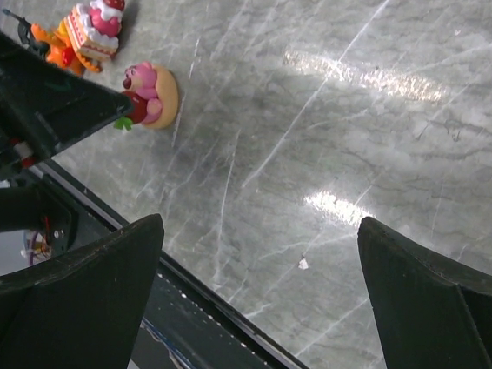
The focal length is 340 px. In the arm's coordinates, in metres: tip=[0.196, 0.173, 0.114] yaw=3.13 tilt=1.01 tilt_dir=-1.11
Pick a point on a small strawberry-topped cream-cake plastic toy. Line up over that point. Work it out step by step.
Small strawberry-topped cream-cake plastic toy: pixel (92, 23)
Spot straight below the gripper: (354, 205)
Gap right in the picture ≈ -0.271 m
Gap up in the picture ≈ 0.179 m
Picture right, in the arm's axes = (cos(yaw), sin(yaw)) = (cos(3.13), sin(3.13)) = (-1.000, 0.012)
Picture up, in the arm's axes = (-sin(yaw), cos(yaw)) = (-0.012, -1.000)
Move = gap right · picture right + gap up · picture up = -0.271 · (-1.000, 0.012) + 0.179 · (-0.012, -1.000) = (0.269, -0.182) m
New position = tip + move = (0.196, 0.173) + (0.269, -0.182) = (0.465, -0.009) m
Length of the move = √(0.269² + (-0.182)²) = 0.325 m
Lined up before moving (within 0.02 m)? 0.325 ≥ 0.02, so no
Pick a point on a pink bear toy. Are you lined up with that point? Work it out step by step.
Pink bear toy: pixel (140, 80)
Spot straight below the gripper: (354, 205)
Gap right in the picture ≈ -0.190 m
Gap up in the picture ≈ 0.107 m
Picture right, in the arm's axes = (cos(yaw), sin(yaw)) = (cos(3.13), sin(3.13)) = (-1.000, 0.012)
Picture up, in the arm's axes = (-sin(yaw), cos(yaw)) = (-0.012, -1.000)
Move = gap right · picture right + gap up · picture up = -0.190 · (-1.000, 0.012) + 0.107 · (-0.012, -1.000) = (0.189, -0.109) m
New position = tip + move = (0.196, 0.173) + (0.189, -0.109) = (0.385, 0.064) m
Length of the move = √(0.189² + (-0.109)²) = 0.218 m
Lined up (within 0.02 m)? 0.218 ≥ 0.02, so no
